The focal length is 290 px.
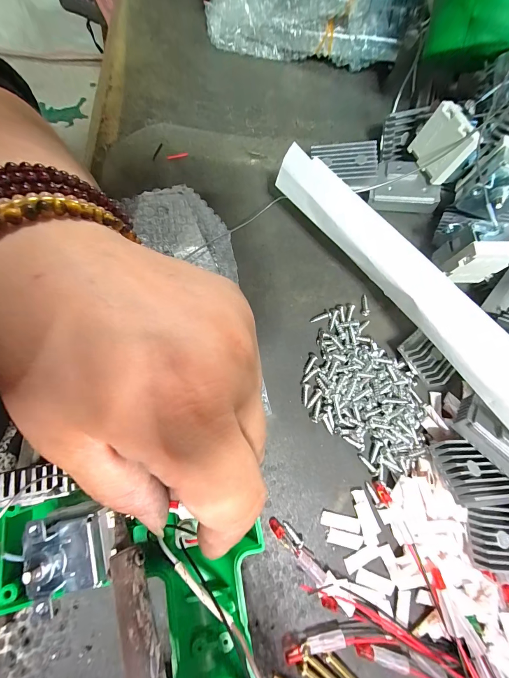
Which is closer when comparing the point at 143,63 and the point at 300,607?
the point at 300,607

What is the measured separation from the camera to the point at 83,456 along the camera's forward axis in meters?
0.088

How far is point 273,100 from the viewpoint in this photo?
0.233 metres

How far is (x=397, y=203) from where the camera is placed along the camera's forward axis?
208 mm

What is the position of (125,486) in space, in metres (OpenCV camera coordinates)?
(-0.046, 0.052, 0.100)

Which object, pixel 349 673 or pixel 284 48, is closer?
pixel 349 673

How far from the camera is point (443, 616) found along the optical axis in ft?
0.509

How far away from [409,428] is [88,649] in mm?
204

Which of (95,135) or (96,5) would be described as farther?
(96,5)

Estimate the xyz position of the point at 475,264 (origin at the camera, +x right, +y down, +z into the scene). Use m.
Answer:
(0.129, -0.044, 0.176)

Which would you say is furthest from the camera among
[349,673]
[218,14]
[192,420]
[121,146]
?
[218,14]

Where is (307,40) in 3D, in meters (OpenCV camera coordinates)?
(0.042, -0.239, 0.233)

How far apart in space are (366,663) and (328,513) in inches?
2.86

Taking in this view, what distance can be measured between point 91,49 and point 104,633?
4.723ft

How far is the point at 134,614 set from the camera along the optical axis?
101 millimetres

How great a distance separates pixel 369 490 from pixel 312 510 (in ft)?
0.120

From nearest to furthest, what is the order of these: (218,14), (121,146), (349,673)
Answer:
(349,673) < (121,146) < (218,14)

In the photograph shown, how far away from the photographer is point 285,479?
170 mm

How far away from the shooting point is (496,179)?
0.173m

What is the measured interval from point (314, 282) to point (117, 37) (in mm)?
259

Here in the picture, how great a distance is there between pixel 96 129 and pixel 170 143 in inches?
2.27

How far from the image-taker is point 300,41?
23.4 cm

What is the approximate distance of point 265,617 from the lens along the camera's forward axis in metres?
0.153
